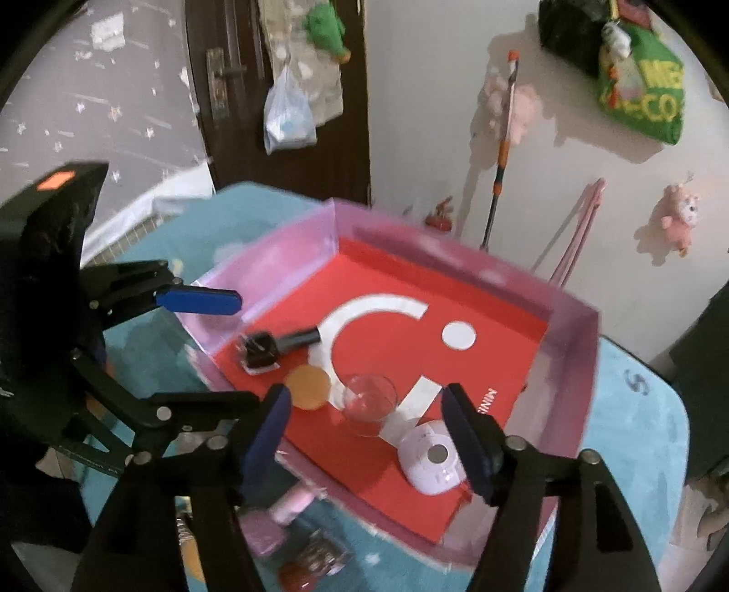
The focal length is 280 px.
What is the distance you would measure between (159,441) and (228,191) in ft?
2.09

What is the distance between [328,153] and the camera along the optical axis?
41.60 inches

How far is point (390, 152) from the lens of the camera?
1.18 meters

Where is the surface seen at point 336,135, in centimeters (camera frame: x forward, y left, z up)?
(102.8, 12.5, 78.8)

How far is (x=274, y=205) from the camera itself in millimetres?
469

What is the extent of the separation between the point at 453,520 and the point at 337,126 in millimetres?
1297

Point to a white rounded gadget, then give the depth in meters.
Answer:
(431,461), 0.159 meters

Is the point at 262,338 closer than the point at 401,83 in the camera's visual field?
Yes

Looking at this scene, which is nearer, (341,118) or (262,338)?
(262,338)

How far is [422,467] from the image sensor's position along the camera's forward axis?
0.16 metres

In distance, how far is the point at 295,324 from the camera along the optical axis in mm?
275

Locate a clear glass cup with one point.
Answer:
(368,401)

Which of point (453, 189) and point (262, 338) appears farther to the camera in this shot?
point (453, 189)

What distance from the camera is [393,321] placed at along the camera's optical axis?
10.72 inches

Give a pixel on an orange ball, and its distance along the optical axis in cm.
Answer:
(309, 387), 20.8 cm

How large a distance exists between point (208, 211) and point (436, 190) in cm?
101.3

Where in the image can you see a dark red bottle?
(315, 563)

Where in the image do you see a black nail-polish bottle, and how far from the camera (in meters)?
(269, 348), 0.230 meters

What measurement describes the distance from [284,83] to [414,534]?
42.81 inches

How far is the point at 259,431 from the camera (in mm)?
78

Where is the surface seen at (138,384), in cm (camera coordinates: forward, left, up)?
(22.9, 25.2, -7.6)

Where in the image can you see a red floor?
(501, 364)

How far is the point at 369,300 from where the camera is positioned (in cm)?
29.1
